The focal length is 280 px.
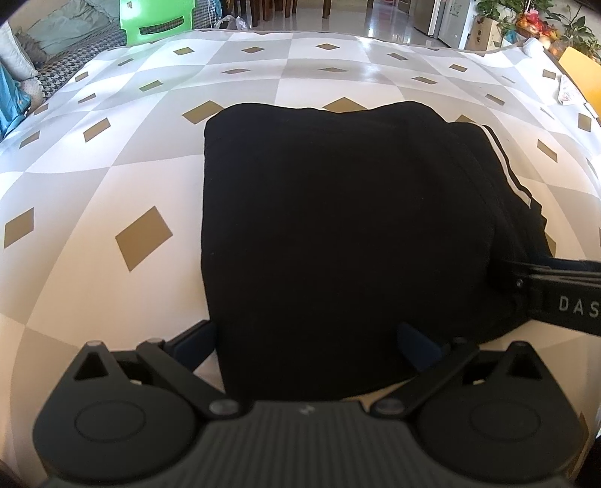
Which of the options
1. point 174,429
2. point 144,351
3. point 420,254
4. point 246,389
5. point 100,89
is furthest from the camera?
point 100,89

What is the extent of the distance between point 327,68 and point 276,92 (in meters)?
0.176

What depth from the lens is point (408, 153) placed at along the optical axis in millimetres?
180

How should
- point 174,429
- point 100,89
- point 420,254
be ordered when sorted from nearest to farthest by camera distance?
1. point 174,429
2. point 420,254
3. point 100,89

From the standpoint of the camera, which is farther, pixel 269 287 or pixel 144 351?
pixel 269 287

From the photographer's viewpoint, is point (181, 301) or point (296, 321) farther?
point (181, 301)

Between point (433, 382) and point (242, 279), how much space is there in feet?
0.354

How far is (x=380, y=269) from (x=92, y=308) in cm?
19.2

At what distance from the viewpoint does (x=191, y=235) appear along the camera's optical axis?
18.8 cm

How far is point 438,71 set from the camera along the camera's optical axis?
1.573ft

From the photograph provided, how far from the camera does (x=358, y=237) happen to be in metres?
0.153

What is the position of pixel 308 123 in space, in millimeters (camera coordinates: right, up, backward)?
(1, 98, -187)

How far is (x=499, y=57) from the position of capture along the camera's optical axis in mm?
542

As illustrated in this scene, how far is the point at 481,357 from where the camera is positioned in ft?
0.250

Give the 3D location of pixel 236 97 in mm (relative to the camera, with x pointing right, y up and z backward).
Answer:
(-90, 206, -306)

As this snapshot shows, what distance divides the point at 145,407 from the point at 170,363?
0.023m

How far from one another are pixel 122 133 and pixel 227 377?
0.323m

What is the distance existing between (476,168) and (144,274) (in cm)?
24.9

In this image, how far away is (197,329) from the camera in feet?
0.390

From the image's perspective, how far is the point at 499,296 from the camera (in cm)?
14.3

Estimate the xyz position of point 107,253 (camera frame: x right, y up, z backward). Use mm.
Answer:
(-155, 4, -178)

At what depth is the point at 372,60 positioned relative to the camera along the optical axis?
1.537 feet

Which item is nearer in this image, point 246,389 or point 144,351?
point 144,351
